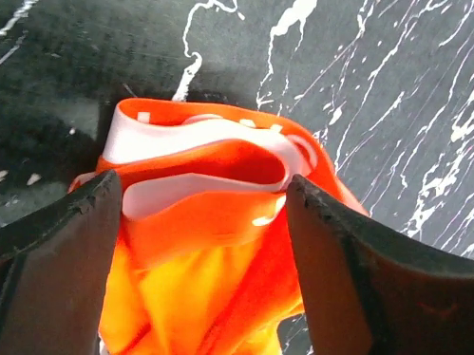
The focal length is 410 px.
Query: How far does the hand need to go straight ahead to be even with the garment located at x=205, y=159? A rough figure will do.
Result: I'd say 5 millimetres.
